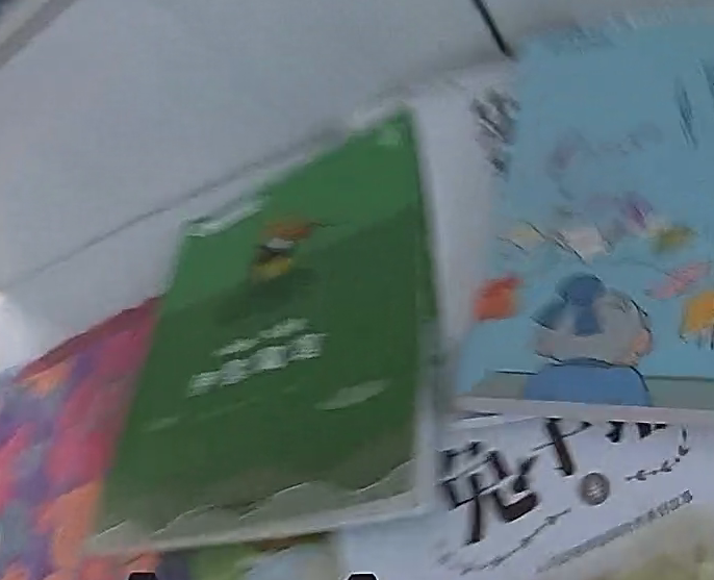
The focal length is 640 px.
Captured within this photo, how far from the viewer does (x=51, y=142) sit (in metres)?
0.415

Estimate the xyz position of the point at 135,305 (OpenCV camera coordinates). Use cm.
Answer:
(-14.4, 0.8, 40.7)

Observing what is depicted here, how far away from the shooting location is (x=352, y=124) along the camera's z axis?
38.8 centimetres

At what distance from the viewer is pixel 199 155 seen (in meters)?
0.434

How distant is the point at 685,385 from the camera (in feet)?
0.553

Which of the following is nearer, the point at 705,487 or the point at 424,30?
the point at 705,487

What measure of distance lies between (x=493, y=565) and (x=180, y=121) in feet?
1.109

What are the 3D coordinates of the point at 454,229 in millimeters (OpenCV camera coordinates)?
(41, -26, 269)

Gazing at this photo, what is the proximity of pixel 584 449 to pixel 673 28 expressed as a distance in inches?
8.00

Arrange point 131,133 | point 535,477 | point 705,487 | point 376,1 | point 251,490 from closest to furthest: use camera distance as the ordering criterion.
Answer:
1. point 705,487
2. point 535,477
3. point 251,490
4. point 376,1
5. point 131,133

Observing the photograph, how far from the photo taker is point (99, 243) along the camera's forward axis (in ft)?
1.631

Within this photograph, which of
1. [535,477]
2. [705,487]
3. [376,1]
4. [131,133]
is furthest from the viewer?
[131,133]

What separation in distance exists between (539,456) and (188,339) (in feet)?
0.614

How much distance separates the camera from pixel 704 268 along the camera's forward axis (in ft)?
0.605

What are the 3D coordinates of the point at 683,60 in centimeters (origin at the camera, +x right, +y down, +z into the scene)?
(14.3, -10.5, 24.3)

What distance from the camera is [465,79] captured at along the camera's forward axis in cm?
33.4

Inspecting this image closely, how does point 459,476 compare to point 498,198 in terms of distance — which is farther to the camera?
point 498,198

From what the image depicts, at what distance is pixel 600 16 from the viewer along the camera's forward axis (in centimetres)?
32.9

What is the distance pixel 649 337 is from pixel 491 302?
58mm

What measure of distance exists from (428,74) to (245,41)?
4.31 inches

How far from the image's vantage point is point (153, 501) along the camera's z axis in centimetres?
25.2

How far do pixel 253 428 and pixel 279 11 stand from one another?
9.30 inches
